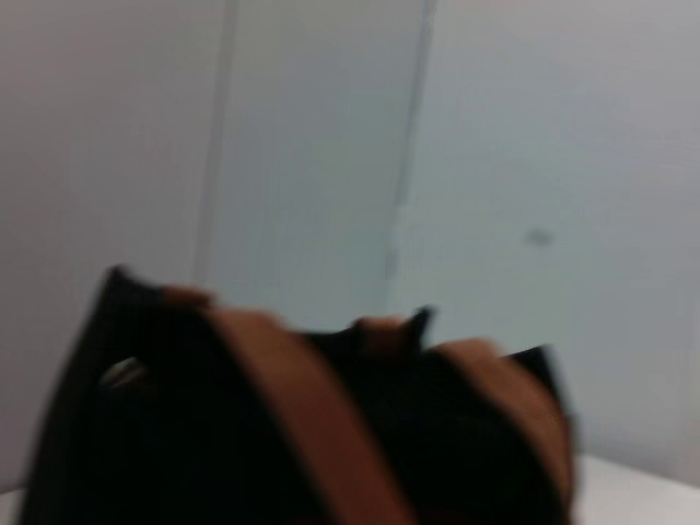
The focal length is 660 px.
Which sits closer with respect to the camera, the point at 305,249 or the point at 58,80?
the point at 58,80

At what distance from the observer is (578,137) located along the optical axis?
881 millimetres

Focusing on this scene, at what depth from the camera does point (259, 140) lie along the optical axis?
2.164 ft

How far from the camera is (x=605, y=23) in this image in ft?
2.85

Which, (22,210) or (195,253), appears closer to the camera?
(22,210)

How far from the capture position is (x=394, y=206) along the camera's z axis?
945 millimetres

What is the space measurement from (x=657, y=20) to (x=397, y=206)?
402 millimetres

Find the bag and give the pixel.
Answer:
(164, 438)

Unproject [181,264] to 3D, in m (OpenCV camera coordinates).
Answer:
(-0.145, -0.002, 0.598)

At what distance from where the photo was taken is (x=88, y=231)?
0.51 m

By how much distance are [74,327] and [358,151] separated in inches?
16.96

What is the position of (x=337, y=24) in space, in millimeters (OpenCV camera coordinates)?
(-6, -266, 739)

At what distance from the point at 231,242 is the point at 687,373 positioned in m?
0.58

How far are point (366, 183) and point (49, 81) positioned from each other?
0.47 metres

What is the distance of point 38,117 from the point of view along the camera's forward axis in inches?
18.01

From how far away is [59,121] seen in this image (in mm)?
471

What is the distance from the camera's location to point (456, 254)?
950mm

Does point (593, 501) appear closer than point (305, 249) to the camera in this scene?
Yes
